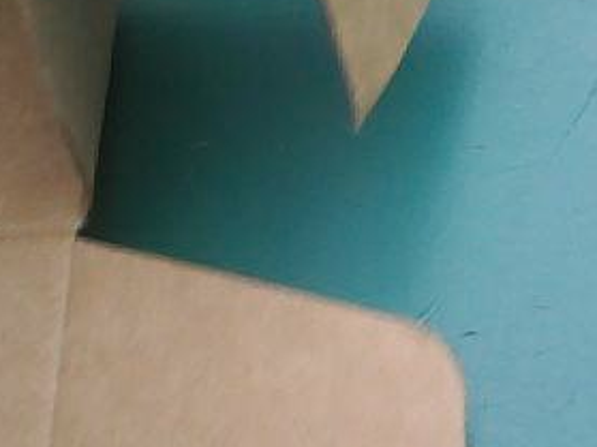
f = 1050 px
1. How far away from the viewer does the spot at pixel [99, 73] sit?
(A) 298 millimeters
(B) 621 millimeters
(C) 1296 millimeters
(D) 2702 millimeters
(A) 298 millimeters
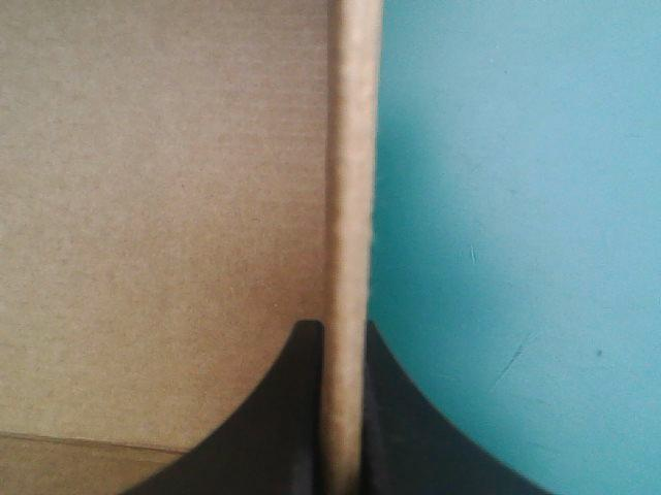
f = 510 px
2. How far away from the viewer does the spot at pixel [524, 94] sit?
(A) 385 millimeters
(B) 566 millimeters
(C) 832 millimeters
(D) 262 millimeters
(D) 262 millimeters
